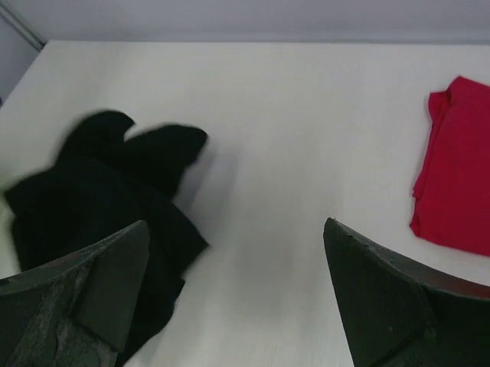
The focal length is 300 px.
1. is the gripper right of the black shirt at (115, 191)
Yes.
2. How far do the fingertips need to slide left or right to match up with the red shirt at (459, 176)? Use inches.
Looks like 10.0 in right.
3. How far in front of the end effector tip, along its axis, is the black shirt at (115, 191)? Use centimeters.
Roughly 11.3 cm.
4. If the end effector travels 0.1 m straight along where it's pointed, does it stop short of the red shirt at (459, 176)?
Yes.
